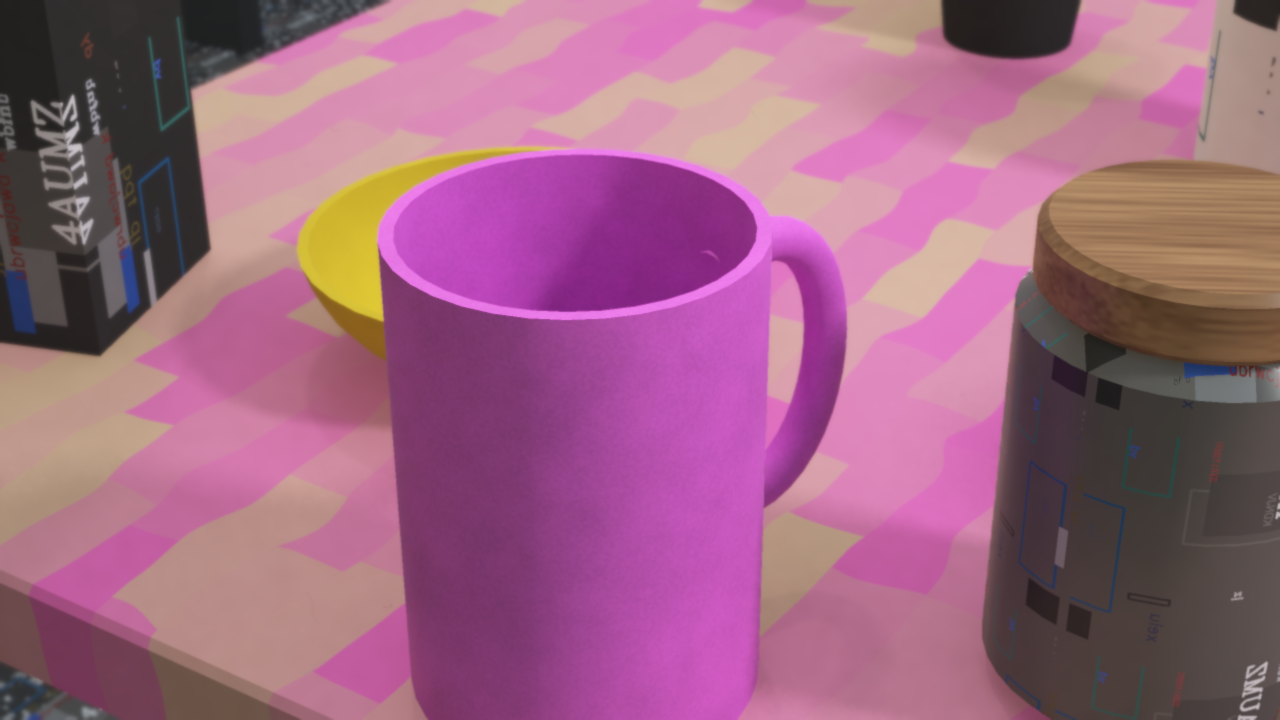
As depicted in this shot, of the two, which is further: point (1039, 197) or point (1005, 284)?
point (1039, 197)

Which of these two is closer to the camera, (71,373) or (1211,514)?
(1211,514)

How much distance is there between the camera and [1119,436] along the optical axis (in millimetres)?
370

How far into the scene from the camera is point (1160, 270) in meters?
0.362

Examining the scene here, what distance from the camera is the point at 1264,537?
376 mm

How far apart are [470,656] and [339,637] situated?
0.194 ft

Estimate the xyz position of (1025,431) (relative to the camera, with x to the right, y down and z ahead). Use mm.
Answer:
(77, 14, 391)

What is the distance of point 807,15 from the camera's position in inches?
31.77

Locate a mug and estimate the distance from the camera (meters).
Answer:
(592, 430), 0.361 meters

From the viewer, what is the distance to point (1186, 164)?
40.5 cm

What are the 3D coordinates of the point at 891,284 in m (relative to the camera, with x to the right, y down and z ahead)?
(0.077, -0.023, 0.595)

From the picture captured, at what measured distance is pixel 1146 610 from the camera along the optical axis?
385mm

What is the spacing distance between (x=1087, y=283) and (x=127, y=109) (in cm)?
30.1

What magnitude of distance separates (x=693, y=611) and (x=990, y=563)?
0.237 feet

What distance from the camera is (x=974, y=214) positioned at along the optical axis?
2.095ft

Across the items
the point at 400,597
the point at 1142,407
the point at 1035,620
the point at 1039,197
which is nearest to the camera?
the point at 1142,407

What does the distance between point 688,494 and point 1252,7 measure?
0.324m

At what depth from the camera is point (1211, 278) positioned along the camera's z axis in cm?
35.9
